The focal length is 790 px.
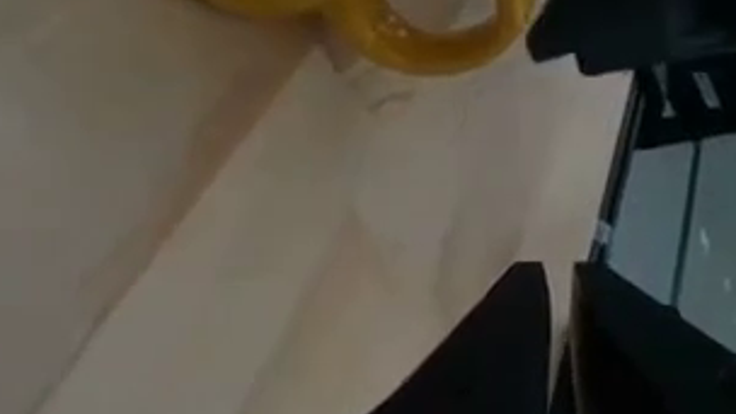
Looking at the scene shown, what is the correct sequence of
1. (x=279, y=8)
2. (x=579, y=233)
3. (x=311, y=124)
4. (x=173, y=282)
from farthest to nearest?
(x=579, y=233)
(x=311, y=124)
(x=279, y=8)
(x=173, y=282)

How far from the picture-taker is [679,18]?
26.2 centimetres

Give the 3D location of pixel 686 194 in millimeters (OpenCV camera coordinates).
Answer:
(1247, -44, 2930)

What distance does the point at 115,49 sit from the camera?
8.81 inches

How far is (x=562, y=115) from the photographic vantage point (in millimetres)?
433

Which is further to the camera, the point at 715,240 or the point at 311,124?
the point at 715,240

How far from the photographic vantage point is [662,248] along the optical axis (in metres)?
2.675

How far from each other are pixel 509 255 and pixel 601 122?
0.149m

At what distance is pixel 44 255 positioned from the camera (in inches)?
7.99

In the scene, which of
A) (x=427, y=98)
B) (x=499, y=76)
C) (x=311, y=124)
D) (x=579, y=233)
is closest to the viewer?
(x=311, y=124)

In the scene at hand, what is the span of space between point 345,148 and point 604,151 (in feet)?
0.770

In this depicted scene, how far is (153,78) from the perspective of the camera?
0.232 m

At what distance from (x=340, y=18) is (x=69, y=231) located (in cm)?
10.9

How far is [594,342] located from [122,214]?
6.36 inches

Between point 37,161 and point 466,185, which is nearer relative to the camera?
point 37,161

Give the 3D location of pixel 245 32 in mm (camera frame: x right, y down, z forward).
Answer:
(-38, -57, 260)

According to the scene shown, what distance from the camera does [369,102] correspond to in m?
0.303

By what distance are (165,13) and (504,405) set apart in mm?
200

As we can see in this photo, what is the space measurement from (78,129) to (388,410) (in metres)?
0.169

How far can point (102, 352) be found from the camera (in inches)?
8.28

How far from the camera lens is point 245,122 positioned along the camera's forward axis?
256 millimetres

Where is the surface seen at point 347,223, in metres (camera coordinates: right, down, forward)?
(-0.006, 0.006, 0.285)

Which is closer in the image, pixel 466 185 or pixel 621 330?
pixel 621 330
